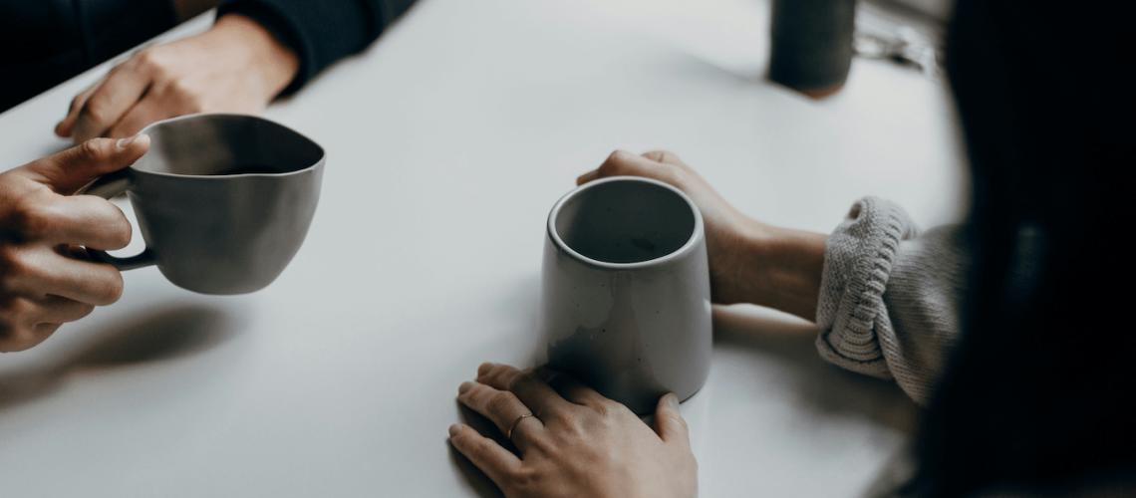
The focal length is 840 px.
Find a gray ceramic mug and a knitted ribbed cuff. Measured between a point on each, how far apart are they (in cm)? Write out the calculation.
Gray ceramic mug: at (218, 200), depth ≈ 40.3 cm
Knitted ribbed cuff: at (860, 286), depth ≈ 44.1 cm
Gap across the image ≈ 32.2 cm
Depth gap = 44.1 - 40.3 = 3.8 cm
Total distance = √(gap across the image² + depth gap²) = √(32.2² + 3.8²) = 32.4 cm
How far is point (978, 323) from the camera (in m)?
0.286
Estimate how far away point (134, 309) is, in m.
0.473
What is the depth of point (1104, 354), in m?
0.266
